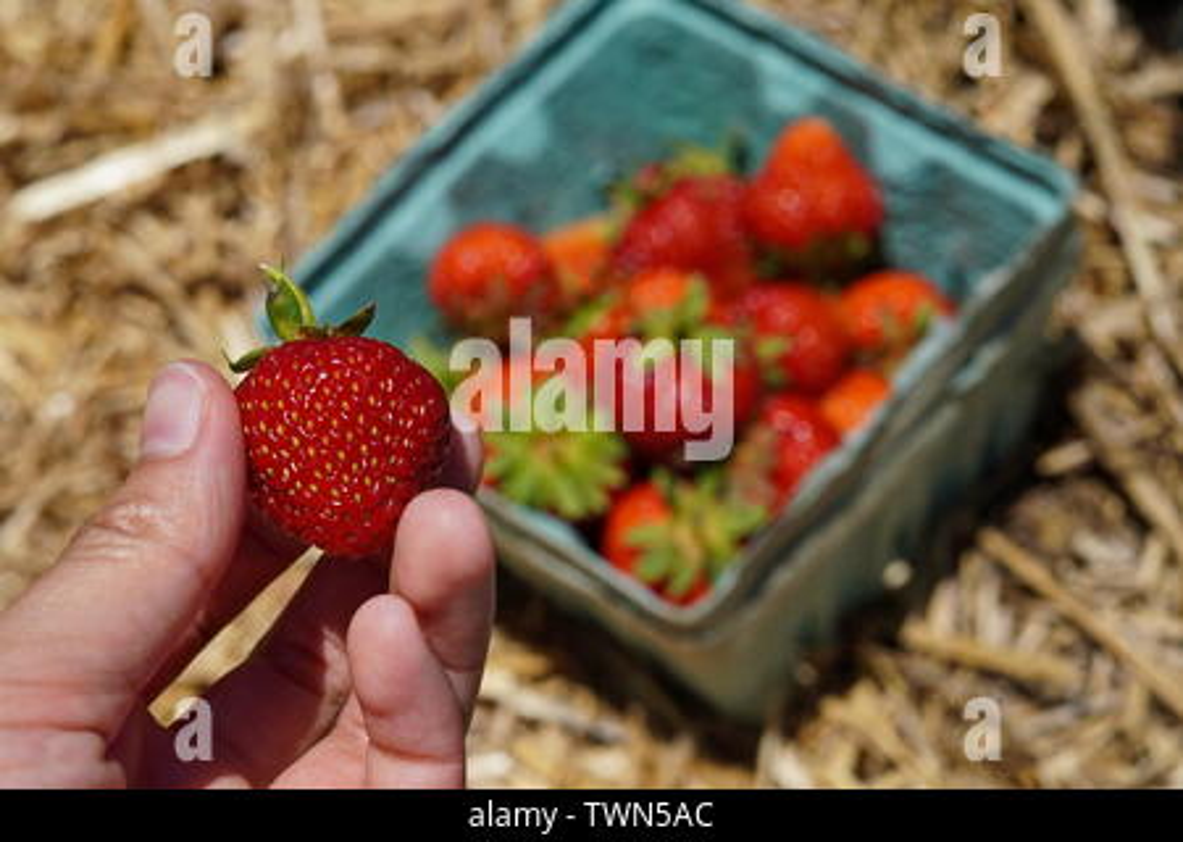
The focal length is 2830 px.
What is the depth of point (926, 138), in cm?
59.1
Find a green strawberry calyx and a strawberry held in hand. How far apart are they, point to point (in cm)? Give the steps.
Green strawberry calyx: at (298, 319), depth ≈ 42.8 cm
Strawberry held in hand: at (337, 427), depth ≈ 40.9 cm
Gap in the image plane ≈ 1.8 cm
Depth gap = 42.8 − 40.9 = 1.9 cm
Straight-line distance = √(gap in the image plane² + depth gap²) = √(1.8² + 1.9²) = 2.6 cm
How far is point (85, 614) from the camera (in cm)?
41.1
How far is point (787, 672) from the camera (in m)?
0.57
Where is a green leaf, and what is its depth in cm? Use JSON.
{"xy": [287, 306], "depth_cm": 42.6}
